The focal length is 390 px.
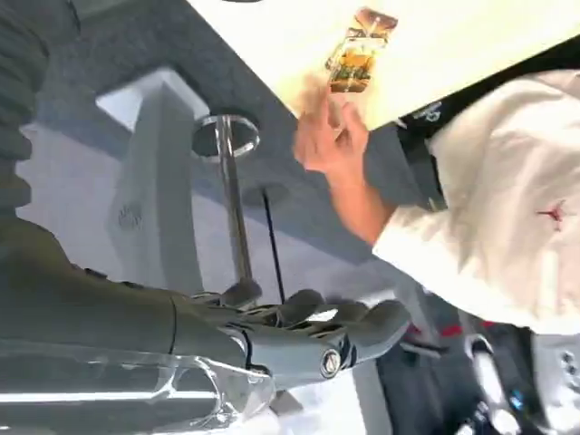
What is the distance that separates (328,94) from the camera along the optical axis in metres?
0.52

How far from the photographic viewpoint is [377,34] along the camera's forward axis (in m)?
0.45

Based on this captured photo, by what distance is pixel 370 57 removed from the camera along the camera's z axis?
0.47 m

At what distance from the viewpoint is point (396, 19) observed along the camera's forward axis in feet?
1.42

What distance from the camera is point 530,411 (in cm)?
147.1

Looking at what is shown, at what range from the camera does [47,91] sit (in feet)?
4.12

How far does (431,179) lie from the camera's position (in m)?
0.99

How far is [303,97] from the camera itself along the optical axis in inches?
20.25
